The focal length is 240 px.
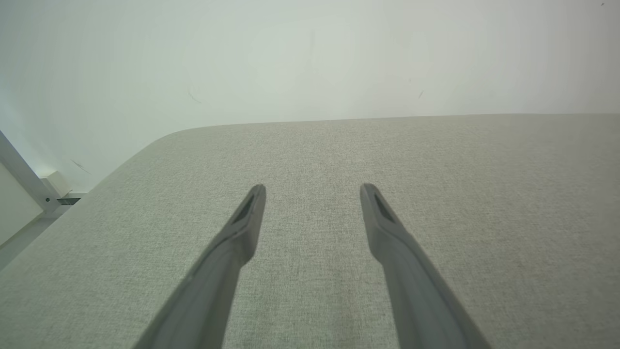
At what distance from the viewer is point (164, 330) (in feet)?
0.169

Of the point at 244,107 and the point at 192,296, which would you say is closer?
the point at 192,296

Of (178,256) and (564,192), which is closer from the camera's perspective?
(178,256)

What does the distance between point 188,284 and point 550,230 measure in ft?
0.935

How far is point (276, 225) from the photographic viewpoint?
0.746 feet

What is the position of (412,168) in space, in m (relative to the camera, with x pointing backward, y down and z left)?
(-0.284, -0.021, -0.125)

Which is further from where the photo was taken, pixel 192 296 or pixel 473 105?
pixel 473 105

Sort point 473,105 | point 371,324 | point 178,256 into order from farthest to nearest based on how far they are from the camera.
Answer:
point 473,105 > point 178,256 > point 371,324

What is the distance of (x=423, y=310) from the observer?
0.197 feet

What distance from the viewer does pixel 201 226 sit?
0.234m

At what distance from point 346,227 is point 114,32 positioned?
0.705m

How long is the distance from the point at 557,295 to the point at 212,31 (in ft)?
2.302

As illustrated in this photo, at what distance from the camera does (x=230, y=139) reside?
1.311ft

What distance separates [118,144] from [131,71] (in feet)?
0.738

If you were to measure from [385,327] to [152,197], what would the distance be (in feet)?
0.931

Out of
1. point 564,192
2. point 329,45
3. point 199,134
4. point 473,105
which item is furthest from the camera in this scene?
point 473,105

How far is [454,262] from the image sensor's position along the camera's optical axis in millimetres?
187

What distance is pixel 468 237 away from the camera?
0.204 m

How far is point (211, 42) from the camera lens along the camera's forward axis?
1.779 feet

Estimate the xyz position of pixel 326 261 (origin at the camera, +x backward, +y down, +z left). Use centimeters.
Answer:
(-19.5, 6.3, -1.4)

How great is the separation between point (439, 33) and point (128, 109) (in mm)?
807

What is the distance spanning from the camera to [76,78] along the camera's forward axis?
1.880 ft

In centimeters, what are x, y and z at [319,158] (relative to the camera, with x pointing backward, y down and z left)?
(-31.5, -3.6, -1.4)
